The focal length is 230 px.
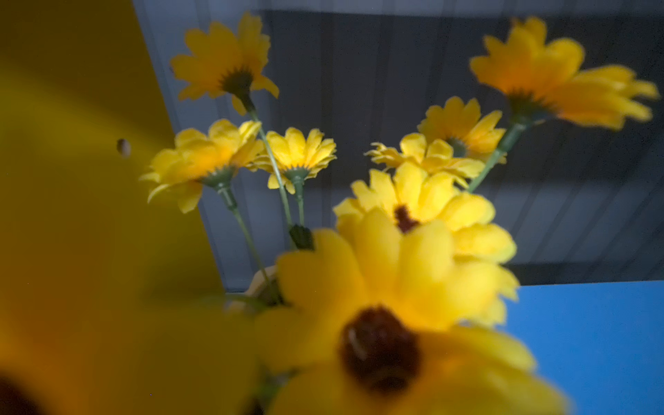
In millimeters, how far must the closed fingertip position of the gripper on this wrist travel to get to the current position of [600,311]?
236

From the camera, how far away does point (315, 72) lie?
9.14 inches

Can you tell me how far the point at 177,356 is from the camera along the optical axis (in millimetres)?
63

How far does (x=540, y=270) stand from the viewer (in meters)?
0.398

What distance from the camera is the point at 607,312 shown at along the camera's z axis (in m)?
0.185

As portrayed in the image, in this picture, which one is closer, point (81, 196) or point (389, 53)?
point (81, 196)

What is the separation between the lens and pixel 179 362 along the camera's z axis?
6.3cm

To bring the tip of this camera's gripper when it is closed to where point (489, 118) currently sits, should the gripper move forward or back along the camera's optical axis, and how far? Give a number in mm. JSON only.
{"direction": "forward", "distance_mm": 18}

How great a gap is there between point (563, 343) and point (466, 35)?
0.254 metres

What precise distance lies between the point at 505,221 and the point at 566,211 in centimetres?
8.9

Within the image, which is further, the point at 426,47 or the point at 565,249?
the point at 565,249

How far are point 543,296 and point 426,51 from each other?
23.3cm

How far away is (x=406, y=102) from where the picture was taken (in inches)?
9.87

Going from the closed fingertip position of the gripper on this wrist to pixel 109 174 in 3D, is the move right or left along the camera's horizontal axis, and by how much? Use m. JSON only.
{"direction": "left", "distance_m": 0.078}

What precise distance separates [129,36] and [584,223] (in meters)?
0.533

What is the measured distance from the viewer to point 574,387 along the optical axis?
0.141 meters

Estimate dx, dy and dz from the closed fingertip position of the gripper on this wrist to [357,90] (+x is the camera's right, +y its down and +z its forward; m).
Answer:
(0.026, -0.164, 0.147)

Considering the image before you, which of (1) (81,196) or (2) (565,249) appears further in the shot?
(2) (565,249)

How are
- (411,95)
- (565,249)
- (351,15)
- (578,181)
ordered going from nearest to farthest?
(351,15)
(411,95)
(578,181)
(565,249)

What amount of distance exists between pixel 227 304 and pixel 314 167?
0.290 ft

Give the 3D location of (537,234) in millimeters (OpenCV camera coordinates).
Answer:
(313, 39, 354)

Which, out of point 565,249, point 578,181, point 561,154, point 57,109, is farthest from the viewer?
point 565,249

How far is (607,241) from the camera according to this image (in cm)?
36.9

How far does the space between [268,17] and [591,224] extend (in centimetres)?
50.4

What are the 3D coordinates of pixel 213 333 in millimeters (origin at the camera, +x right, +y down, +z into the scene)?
(-32, 32, 64)

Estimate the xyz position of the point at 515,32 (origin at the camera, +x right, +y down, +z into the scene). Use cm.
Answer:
(6.5, -5.8, 8.2)

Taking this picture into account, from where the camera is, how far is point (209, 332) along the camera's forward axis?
6.4 cm
